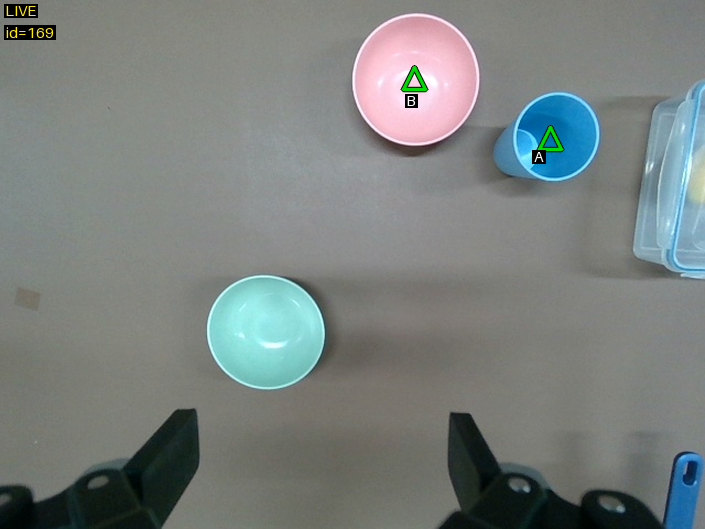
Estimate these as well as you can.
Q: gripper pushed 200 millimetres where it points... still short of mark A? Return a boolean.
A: True
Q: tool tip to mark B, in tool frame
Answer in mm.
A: Right 83 millimetres; up 236 millimetres; forward 354 millimetres
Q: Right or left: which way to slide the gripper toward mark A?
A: Right
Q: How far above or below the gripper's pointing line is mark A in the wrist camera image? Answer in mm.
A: Up 167 millimetres
